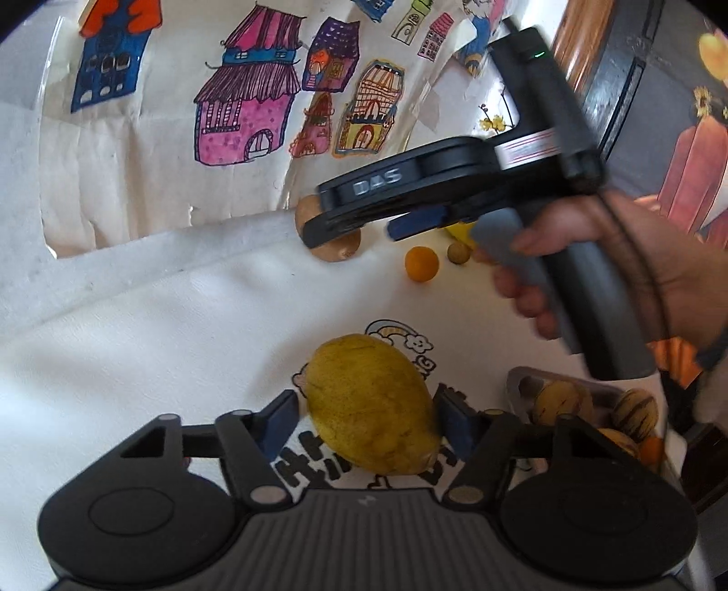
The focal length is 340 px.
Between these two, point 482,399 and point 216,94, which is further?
point 482,399

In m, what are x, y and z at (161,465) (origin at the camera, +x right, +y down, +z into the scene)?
(-0.047, 0.034, 0.060)

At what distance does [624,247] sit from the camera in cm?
12.3

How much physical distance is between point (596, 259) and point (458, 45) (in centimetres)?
31.8

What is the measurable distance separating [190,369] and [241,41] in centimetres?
19.2

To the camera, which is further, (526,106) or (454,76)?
(454,76)

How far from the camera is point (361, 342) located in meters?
0.143

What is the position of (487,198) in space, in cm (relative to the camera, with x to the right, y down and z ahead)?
(6.7, -6.5, 17.1)

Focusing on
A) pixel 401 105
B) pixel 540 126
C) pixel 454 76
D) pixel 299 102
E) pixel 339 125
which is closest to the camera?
pixel 540 126

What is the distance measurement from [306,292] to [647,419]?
1.041 ft

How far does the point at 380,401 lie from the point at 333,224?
109 millimetres

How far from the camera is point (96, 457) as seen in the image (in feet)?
0.335

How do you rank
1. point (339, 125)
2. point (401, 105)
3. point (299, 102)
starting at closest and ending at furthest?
1. point (299, 102)
2. point (339, 125)
3. point (401, 105)

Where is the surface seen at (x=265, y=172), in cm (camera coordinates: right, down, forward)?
(-7.5, -10.7, 22.5)

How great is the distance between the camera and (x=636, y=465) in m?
0.055

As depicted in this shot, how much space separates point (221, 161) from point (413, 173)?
0.422 ft

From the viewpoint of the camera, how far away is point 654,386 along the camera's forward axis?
13.93 inches

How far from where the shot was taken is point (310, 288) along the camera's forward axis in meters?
0.255

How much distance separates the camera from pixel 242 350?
0.185 m

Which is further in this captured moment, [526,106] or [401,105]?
[401,105]

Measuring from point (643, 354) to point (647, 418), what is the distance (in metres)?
0.157

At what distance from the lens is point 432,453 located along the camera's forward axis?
0.129 metres

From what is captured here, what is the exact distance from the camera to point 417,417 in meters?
0.127
